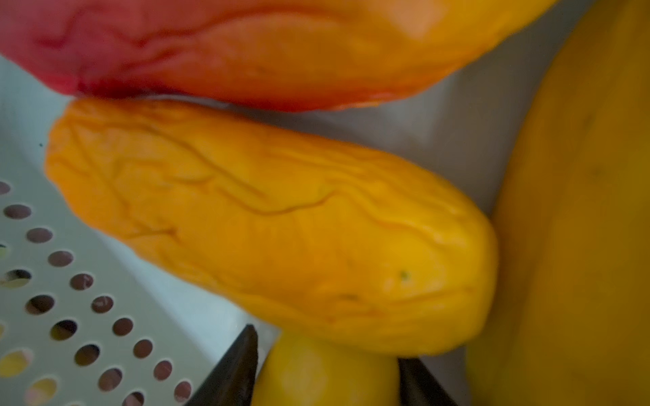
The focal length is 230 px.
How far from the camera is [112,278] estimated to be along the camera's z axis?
0.12 m

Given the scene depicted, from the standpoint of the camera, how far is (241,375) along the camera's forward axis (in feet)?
0.21

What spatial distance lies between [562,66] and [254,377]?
0.362 ft

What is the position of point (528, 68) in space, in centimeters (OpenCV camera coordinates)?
(5.3, -3.1, 5.7)

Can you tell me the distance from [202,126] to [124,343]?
123mm

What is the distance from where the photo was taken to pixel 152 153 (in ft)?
0.18

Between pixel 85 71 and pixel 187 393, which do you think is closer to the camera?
pixel 85 71

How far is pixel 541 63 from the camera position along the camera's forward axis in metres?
0.06

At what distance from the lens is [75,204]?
0.198ft

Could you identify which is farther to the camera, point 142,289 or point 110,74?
point 142,289

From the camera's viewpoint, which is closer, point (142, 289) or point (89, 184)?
point (89, 184)

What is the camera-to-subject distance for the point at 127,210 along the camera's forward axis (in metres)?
0.06

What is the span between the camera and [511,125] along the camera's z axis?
0.06 metres

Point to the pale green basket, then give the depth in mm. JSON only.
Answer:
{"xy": [88, 281], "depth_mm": 114}

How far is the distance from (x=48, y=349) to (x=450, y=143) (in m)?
0.17

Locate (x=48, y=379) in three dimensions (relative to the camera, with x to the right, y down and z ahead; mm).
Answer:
(-111, 67, 94)

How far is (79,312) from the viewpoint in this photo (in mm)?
107

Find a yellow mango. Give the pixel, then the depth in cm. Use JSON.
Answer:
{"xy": [324, 373], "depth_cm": 6.1}

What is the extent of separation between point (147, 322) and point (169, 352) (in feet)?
0.06
